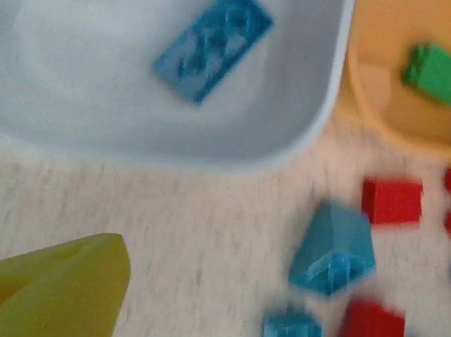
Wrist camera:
- To list the small green lego at pixel x=434, y=72 after the blue brick at pixel x=209, y=49 when naming things across the image from one edge to the other, which edge, left or right, do you begin at? Return JSON.
- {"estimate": "left"}
- An arrow in the image starts at the blue brick at pixel x=209, y=49 and ends at the small green lego at pixel x=434, y=72. Ignoring vertical movement, which way does it point, right or left? Return JSON.
- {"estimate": "right"}
